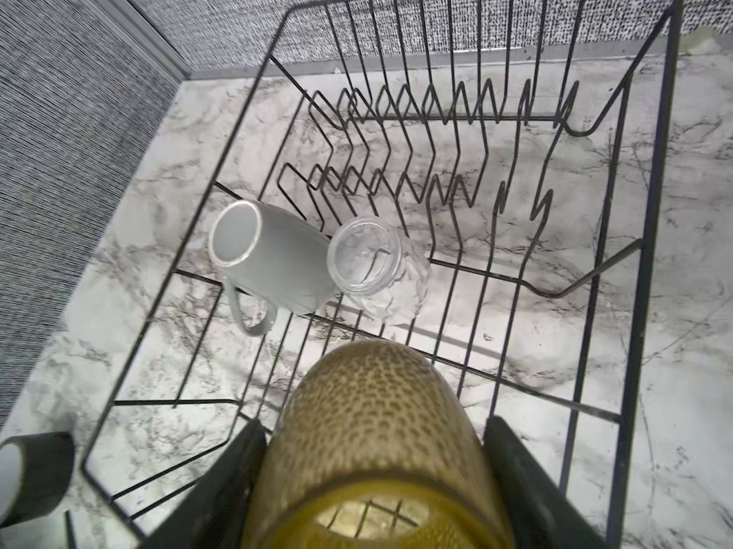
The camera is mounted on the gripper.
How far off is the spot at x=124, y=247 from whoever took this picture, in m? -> Around 0.535 meters
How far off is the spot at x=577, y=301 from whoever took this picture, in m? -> Around 0.251 meters
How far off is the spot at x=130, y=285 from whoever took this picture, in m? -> Around 0.497 meters
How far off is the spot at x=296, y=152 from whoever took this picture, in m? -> Around 0.447 meters
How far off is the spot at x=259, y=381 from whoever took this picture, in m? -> Around 0.351 meters
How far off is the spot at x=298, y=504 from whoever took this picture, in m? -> Around 0.063 meters
